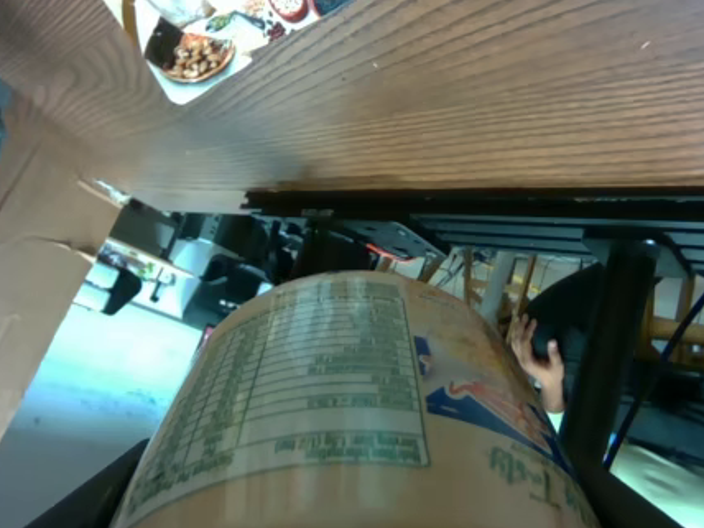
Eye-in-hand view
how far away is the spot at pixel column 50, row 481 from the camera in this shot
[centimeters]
399.5 centimeters
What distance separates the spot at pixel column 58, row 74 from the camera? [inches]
17.9 inches
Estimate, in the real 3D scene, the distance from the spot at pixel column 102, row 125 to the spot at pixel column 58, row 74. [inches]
3.9 inches
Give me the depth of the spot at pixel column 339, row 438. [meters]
0.061 meters
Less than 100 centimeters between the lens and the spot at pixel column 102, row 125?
yep
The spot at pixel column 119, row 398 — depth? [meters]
4.310 meters
